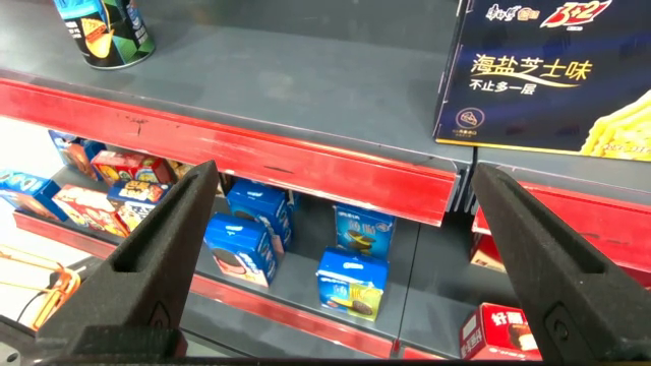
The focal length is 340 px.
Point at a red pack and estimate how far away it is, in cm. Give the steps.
Position in the image: (120, 167)
Opposite edges: (95, 167), (167, 167)
Span in the image = 167 − 95 = 72 px
True span ≈ 13.5 cm
Depth = focal length × true span / span in the image = 340 × 13.5 / 72 = 63.8 cm
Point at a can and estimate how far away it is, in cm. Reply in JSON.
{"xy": [105, 24], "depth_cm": 29.3}
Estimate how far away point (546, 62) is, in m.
0.172
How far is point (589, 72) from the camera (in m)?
0.170
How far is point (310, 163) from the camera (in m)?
0.249
